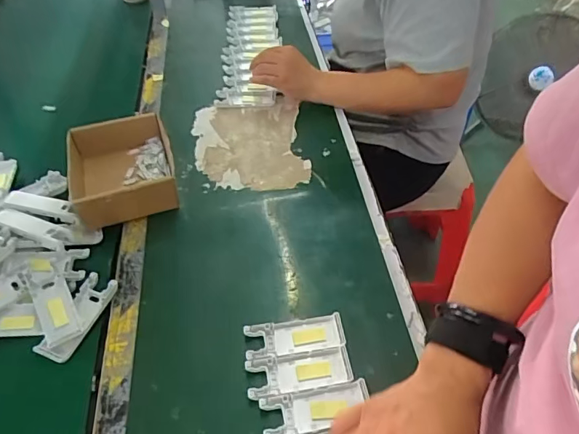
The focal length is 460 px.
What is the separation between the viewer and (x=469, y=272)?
1.244 feet

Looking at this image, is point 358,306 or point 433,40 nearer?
point 358,306

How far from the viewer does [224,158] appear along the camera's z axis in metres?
0.729

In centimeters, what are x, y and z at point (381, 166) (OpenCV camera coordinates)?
(19.1, -10.5, 95.8)

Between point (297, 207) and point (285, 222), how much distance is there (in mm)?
29

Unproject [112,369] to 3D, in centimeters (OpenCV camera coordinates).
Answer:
(-19.0, 16.4, 49.7)

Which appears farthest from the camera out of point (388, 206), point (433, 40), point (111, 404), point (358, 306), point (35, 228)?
point (388, 206)

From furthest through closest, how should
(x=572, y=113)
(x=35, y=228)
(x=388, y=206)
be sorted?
1. (x=388, y=206)
2. (x=35, y=228)
3. (x=572, y=113)

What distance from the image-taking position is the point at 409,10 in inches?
27.39

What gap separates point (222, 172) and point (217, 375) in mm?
323

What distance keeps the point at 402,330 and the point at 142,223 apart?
0.373 meters

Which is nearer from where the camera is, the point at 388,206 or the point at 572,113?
the point at 572,113

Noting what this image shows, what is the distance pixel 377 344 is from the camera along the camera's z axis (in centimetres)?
49.3

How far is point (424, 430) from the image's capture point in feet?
1.125

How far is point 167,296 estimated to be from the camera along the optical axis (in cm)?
55.0

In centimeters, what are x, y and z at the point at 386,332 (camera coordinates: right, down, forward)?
(10.6, 12.6, 50.4)

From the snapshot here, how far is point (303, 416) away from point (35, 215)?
1.436ft

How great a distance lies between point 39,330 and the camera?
53.2 centimetres

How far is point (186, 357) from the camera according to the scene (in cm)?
50.0

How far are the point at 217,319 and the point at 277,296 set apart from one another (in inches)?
2.96

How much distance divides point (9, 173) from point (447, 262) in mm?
934

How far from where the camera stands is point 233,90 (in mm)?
864

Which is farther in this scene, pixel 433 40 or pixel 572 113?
pixel 433 40
